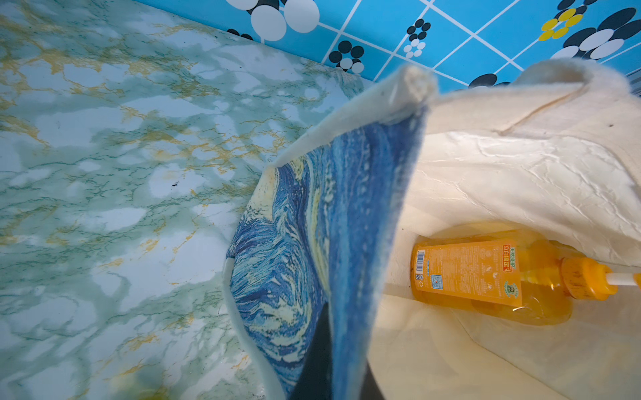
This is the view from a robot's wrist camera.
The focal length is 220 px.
The z-distance from the camera to the spot at x=112, y=30 is 291 mm.
The spot at x=192, y=208 lies at a distance from the spot at x=112, y=30 of about 244 mm.
Measured from the camera, the spot at x=496, y=342 is 290 mm away.
Depth-wise, of the spot at x=580, y=212 and the spot at x=534, y=347, the nearer is the spot at x=580, y=212.
As the crow flies, the spot at x=534, y=347 to the spot at x=332, y=14 is 500 mm.
A straight line from the spot at x=580, y=212 to the spot at x=98, y=164 would be 493 mm long.
From the viewpoint of this photo, the spot at x=98, y=164 is 252 mm away.
